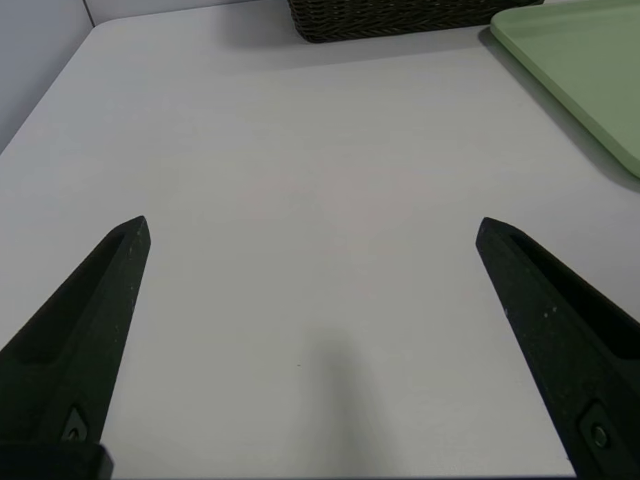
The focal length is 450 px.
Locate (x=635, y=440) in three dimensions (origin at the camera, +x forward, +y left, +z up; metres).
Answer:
(0.073, -0.049, -0.031)

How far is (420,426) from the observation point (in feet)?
0.571

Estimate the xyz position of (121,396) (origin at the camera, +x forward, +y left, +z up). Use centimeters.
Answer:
(18.6, 8.7, -6.8)

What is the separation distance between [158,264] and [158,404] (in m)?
0.083

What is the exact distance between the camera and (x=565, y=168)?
0.921 feet

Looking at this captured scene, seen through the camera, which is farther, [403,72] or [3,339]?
[403,72]

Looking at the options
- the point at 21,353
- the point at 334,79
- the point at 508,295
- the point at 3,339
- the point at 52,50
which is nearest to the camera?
the point at 21,353

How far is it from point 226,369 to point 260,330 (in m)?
0.024

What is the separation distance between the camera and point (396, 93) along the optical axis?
359mm

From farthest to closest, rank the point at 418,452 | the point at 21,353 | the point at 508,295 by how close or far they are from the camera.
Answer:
the point at 418,452 → the point at 508,295 → the point at 21,353

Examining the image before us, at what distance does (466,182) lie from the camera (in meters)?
0.276

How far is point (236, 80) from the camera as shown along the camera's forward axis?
0.396 meters

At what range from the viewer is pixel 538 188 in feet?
0.881

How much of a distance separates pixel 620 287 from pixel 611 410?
16.5 centimetres

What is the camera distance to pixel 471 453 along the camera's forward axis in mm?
167

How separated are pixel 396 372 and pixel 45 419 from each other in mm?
151

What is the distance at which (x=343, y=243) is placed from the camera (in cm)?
24.5

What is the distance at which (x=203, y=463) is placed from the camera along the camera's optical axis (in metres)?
0.166

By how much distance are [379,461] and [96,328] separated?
4.90 inches

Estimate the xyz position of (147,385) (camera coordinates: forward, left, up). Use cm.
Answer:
(18.9, 7.6, -6.4)

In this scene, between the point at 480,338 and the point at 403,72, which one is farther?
the point at 403,72

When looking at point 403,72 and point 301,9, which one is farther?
point 301,9
